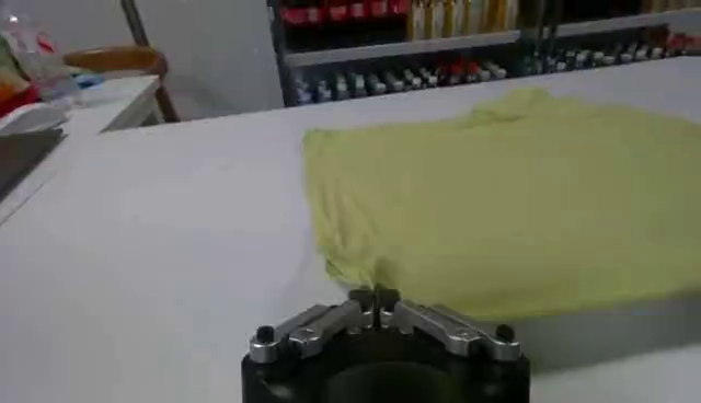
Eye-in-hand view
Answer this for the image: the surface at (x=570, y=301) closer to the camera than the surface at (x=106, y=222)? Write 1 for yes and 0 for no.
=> 1
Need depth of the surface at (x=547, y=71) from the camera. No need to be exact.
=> 1.38 m
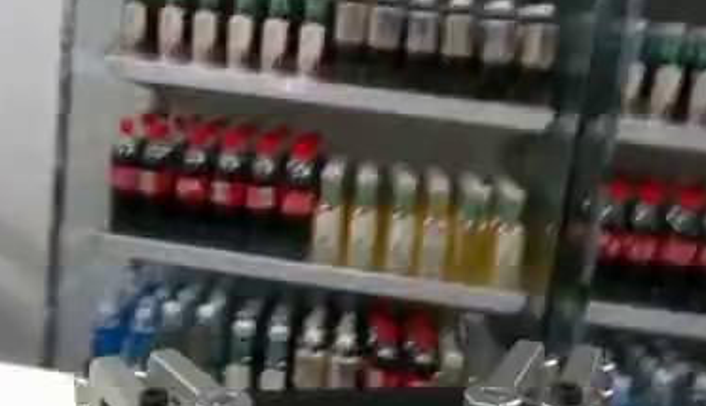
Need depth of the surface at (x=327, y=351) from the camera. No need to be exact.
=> 1.29 m
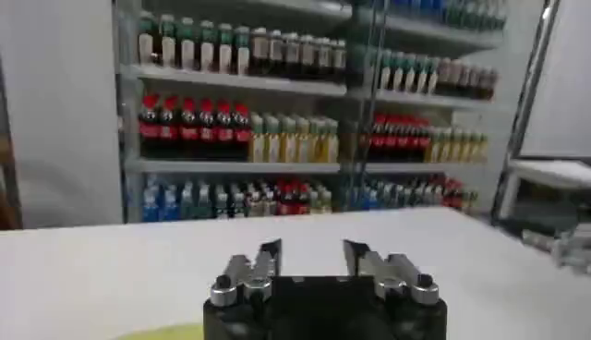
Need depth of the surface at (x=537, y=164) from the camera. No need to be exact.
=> 1.69 m
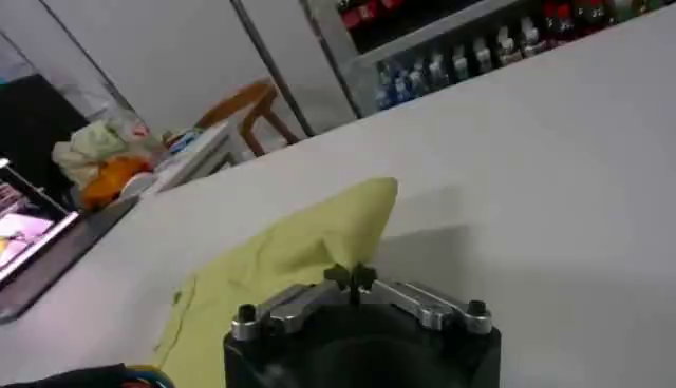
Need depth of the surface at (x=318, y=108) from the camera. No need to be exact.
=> 2.06 m
